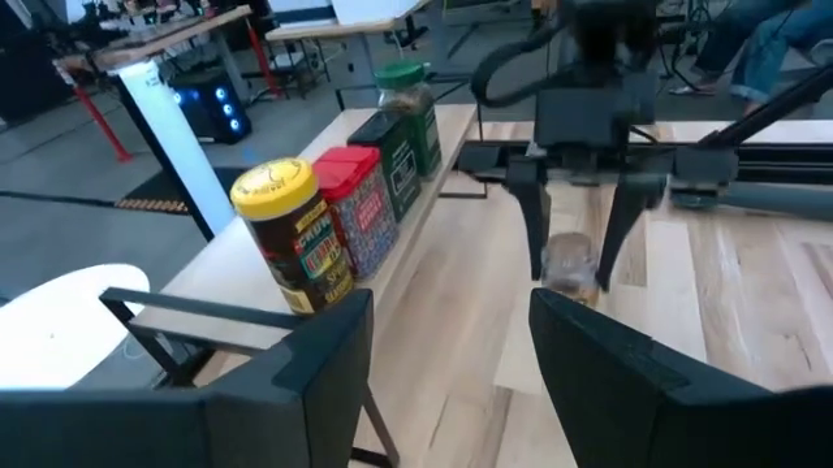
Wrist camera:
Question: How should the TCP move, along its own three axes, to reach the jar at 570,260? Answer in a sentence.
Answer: Using the gripper's own axes, the move from the fingertips to the jar at 570,260 is 9.9 cm right, 6.5 cm down and 18.7 cm forward.

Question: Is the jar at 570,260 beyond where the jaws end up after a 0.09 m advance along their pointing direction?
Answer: yep

